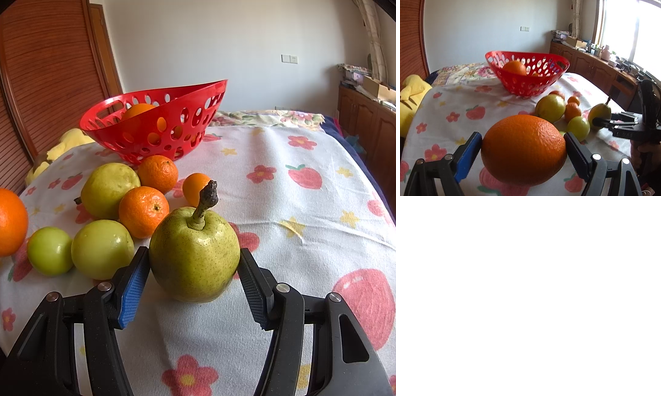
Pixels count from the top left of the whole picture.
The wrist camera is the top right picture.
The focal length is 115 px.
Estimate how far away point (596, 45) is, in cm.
147.7
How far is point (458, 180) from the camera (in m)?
0.055
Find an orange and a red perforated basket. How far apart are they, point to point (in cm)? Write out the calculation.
Orange: pixel (516, 67), depth: about 31.7 cm
Red perforated basket: pixel (527, 82), depth: about 25.7 cm
Difference in the image plane: about 6.1 cm
Depth difference = 31.7 - 25.7 = 6.0 cm
Straight-line distance = sqrt(difference in the image plane^2 + depth difference^2) = sqrt(6.1^2 + 6.0^2) = 8.6 cm
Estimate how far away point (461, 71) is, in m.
1.053
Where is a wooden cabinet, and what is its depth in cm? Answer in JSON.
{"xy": [589, 64], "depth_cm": 133.7}
